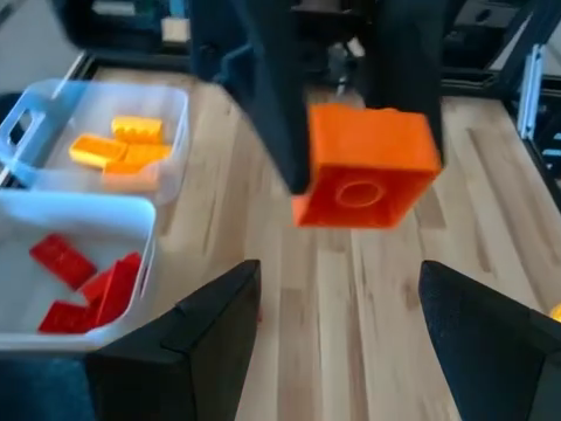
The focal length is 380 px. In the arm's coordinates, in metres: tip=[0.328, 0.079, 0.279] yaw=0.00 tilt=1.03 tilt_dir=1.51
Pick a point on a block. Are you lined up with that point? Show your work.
Block: at (367, 166)
Spot straight below the gripper: below the image
Error right in the image ≈ 0.001 m
Error up in the image ≈ 0.015 m
Image right, in the arm's axes = (cos(yaw), sin(yaw)) = (cos(0.00), sin(0.00)) = (1.000, 0.000)
Image up, in the arm's axes = (-sin(yaw), cos(yaw)) = (0.000, 1.000)
Move = error right × image right + error up × image up = 0.001 × (1.000, 0.000) + 0.015 × (0.000, 1.000) = (0.001, 0.015) m
Target = tip + move = (0.328, 0.079) + (0.001, 0.015) = (0.329, 0.094) m
Length of the move = √(0.001² + 0.015²) = 0.015 m
Lined up (within 0.02 m)? 0.015 < 0.02, so yes
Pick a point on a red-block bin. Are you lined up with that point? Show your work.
Red-block bin: at (6, 275)
Spot straight below the gripper: below the image
Error right in the image ≈ -0.306 m
Error up in the image ≈ 0.142 m
Image right, in the arm's axes = (cos(yaw), sin(yaw)) = (cos(0.00), sin(0.00)) = (1.000, 0.000)
Image up, in the arm's axes = (-sin(yaw), cos(yaw)) = (0.000, 1.000)
Move = error right × image right + error up × image up = -0.306 × (1.000, 0.000) + 0.142 × (0.000, 1.000) = (-0.306, 0.142) m
Target = tip + move = (0.328, 0.079) + (-0.306, 0.142) = (0.022, 0.221) m
Length of the move = √((-0.306)² + 0.142²) = 0.337 m
Lined up (within 0.02 m)? 0.337 ≥ 0.02, so no
